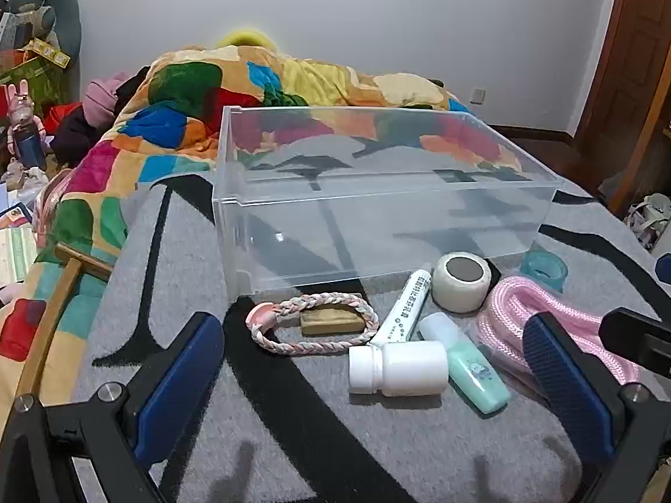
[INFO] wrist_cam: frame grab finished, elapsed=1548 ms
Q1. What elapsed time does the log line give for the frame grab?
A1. The log line gives an elapsed time of 1548 ms.

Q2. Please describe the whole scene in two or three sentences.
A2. A clear, open plastic box sits on a grey fabric with bold black markings, with several small items gathered in front of it. Behind it is a bright patchwork quilt, with a pile of mixed belongings to the left and a brown wooden door to the right. Two dark gripper fingers with blue pads reach in from the sides.

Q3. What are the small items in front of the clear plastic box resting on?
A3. They are resting on a grey fabric with black markings.

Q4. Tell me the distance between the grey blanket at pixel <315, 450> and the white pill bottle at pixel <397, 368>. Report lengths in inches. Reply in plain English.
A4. Around 2.3 in.

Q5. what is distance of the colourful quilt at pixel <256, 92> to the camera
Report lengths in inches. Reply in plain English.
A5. The depth is 28.8 in.

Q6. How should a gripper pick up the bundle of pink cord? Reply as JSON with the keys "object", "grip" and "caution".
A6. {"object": "bundle of pink cord", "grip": "close around several strands together near the middle of the bundle", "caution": "lift slowly so loose loops do not snag on nearby items"}

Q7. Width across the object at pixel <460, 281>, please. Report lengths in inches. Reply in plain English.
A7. roughly 1.6 in

